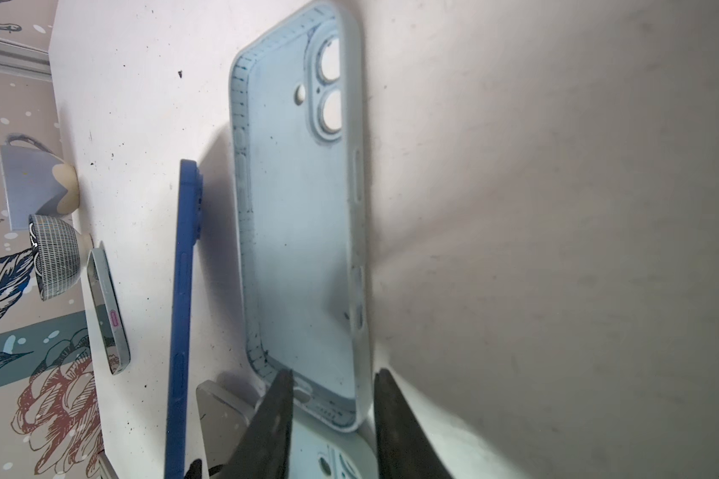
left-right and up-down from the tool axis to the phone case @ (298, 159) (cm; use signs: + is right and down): [-1.3, -5.3]
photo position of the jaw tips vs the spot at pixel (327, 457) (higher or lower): higher
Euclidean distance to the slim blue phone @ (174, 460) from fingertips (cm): 10.5
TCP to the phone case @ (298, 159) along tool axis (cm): 6.3
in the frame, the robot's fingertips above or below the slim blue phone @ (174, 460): above
